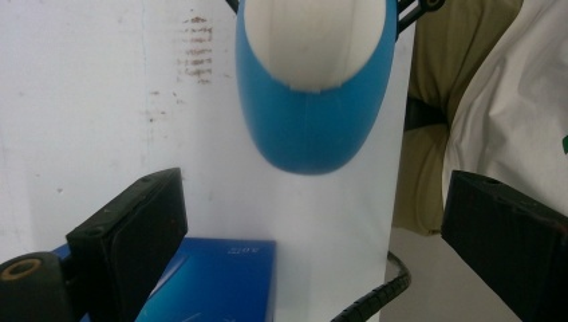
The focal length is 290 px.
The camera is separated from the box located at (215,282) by 0.276 metres.
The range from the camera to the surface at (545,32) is 0.347 metres.
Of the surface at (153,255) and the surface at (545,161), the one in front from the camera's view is the surface at (153,255).
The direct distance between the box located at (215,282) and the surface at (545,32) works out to 0.470 metres.
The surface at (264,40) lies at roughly 0.069 metres from the camera.
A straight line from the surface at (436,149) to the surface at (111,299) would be 0.484 metres long.
